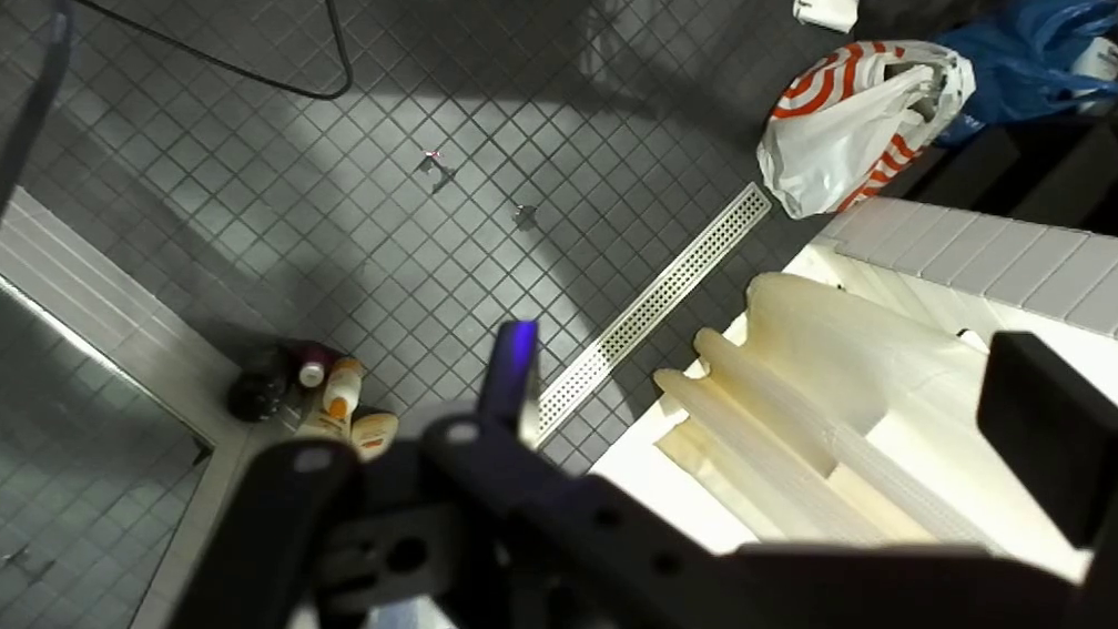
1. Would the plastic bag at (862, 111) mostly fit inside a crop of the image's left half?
No
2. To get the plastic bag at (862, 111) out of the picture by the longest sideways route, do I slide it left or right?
Left
